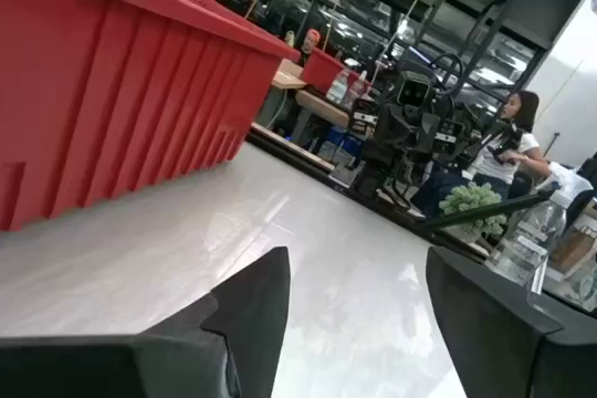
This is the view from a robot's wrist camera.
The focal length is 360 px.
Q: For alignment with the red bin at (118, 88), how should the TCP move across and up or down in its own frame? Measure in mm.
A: The gripper should go 165 mm left and 44 mm up.
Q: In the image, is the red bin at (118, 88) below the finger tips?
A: No.
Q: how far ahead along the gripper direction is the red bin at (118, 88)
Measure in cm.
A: About 18 cm, forward only.
